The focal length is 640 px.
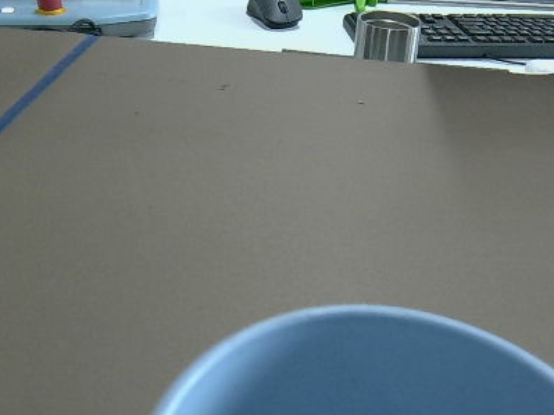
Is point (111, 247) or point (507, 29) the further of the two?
point (507, 29)

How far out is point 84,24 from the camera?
0.809 metres

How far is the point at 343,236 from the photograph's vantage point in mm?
330

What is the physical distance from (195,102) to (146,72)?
0.062m

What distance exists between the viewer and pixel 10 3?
2.783 feet

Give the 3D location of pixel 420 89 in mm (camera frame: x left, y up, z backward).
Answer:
(-111, 91, -497)

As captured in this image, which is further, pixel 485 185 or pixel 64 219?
pixel 485 185

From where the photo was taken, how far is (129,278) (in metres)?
0.296

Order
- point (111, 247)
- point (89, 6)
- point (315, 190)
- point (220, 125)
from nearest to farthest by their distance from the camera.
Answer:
point (111, 247), point (315, 190), point (220, 125), point (89, 6)

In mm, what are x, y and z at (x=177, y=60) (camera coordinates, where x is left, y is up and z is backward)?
(78, 116, -523)

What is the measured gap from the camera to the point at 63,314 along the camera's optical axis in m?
0.276

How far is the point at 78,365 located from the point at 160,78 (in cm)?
28.8

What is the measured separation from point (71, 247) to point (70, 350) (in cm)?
7.0

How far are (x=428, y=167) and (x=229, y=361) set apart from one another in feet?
0.975

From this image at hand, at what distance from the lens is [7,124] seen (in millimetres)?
421

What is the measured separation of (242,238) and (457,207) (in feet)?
0.408

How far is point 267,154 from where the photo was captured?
0.401m

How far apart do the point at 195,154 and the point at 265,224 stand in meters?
0.085

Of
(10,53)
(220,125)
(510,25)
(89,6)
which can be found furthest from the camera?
(510,25)

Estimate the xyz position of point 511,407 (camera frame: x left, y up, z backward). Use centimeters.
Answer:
(-4.6, -4.0, -12.2)

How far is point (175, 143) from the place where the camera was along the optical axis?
0.408 metres

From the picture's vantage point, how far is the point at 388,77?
515 mm

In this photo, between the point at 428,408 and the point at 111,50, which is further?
the point at 111,50
